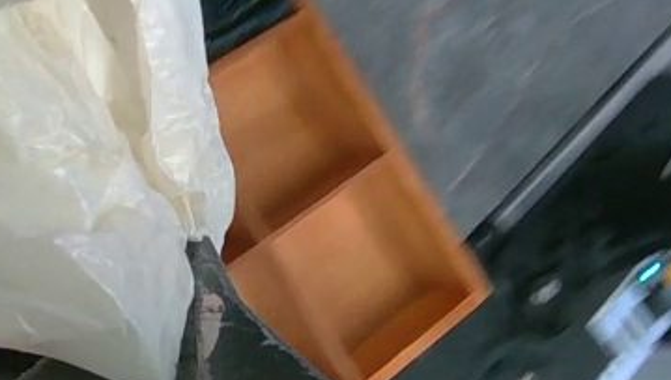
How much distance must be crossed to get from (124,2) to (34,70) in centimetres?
3.1

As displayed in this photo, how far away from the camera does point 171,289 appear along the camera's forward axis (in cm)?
10.3

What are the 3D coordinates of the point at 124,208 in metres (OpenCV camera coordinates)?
(-0.026, 0.002, 0.097)

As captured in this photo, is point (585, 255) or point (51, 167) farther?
point (585, 255)

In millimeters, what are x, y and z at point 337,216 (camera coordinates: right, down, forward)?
(-1, 14, 447)

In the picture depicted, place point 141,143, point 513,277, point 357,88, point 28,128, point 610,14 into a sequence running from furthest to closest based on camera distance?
point 610,14 → point 513,277 → point 357,88 → point 141,143 → point 28,128

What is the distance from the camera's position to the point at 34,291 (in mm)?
89

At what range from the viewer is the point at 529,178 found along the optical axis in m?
0.520

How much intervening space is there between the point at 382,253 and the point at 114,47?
0.346m

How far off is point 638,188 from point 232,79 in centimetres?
23.8

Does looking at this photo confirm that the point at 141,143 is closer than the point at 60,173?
No

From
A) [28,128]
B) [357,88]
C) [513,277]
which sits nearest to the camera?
[28,128]

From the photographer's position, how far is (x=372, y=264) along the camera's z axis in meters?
0.455

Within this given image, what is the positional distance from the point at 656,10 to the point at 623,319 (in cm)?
21.1

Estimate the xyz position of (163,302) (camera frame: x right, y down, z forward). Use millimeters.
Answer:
(-21, 14, 99)

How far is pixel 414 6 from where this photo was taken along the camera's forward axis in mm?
496

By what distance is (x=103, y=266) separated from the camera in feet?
0.299

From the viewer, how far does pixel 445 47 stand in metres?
0.503

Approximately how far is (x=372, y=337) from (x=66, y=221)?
0.352m

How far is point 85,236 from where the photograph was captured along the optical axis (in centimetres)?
9.0

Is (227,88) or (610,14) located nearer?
(227,88)

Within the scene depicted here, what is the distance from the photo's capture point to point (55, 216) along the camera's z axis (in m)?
0.088
